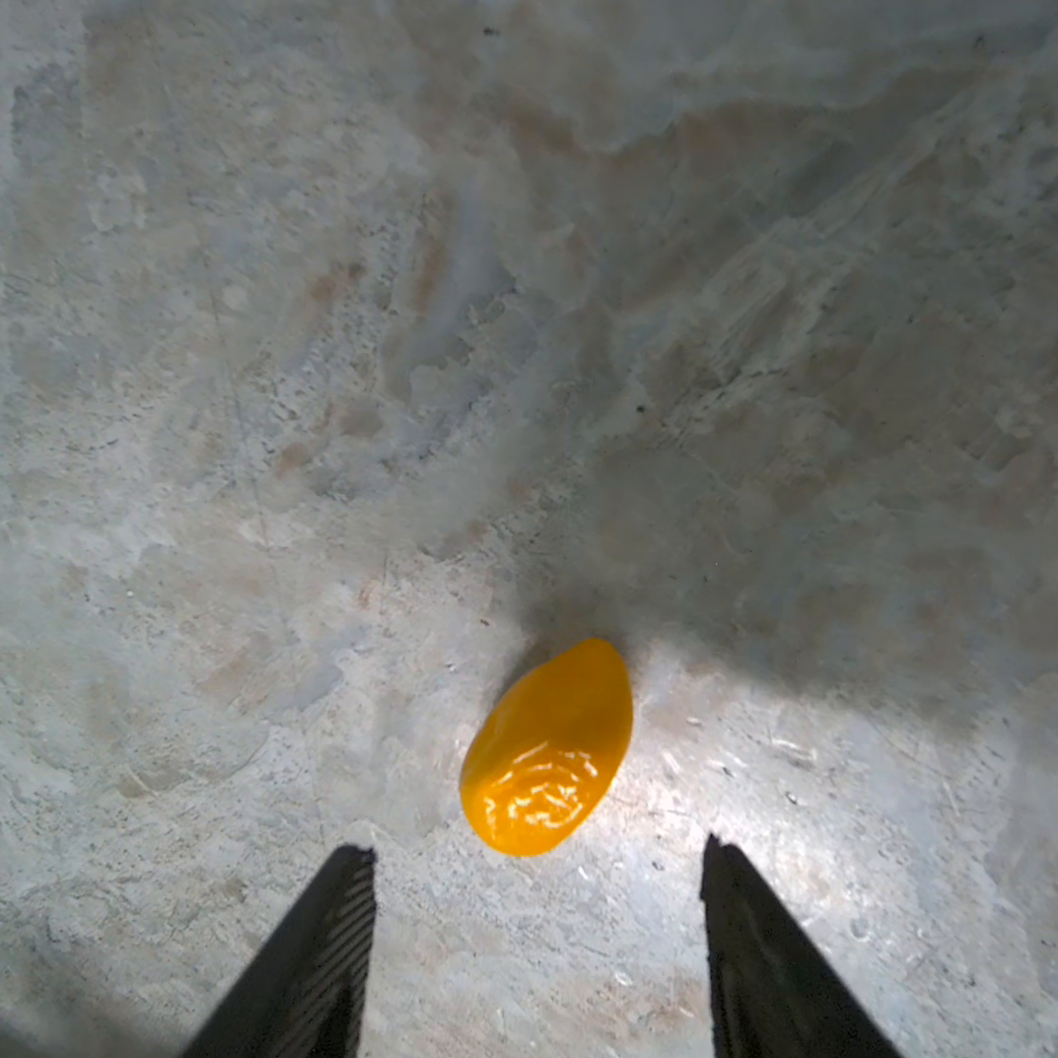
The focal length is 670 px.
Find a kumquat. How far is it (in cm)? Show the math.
Location: (547, 750)
Edge pixels: (485, 842), (619, 654)
Size in pixels = √((619 − 485)² + (842 − 654)²) = 231 px
True size ≈ 3.8 cm
Depth = focal length × true size / size in pixels = 670 × 3.8 / 231 = 11.0 cm
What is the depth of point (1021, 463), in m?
0.105
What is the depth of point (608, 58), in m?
0.109
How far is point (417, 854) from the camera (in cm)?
14.6
